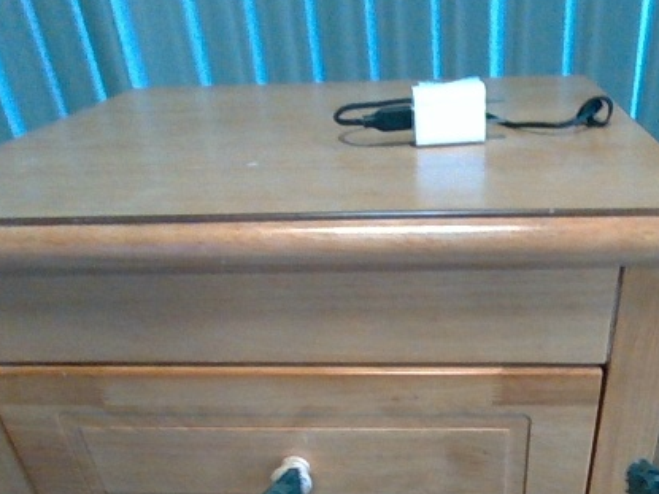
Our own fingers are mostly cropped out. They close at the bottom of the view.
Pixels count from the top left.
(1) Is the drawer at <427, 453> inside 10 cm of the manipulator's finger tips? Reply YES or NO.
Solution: NO.
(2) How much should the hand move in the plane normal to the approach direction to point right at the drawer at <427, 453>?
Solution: Right 0.3 cm, then down 18.7 cm.
